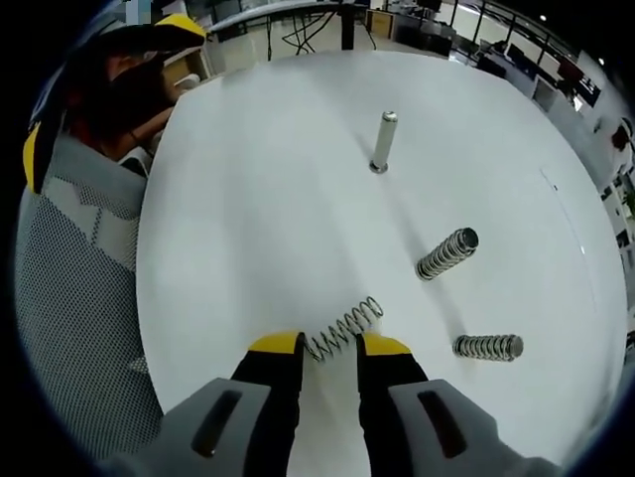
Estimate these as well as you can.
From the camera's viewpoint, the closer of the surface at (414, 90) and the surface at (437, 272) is the surface at (437, 272).
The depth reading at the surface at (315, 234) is 152 millimeters.
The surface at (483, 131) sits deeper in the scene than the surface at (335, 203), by 51 millimeters.
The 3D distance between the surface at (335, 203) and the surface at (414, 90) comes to 262 millimeters.
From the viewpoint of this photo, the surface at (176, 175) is 186 millimeters away.
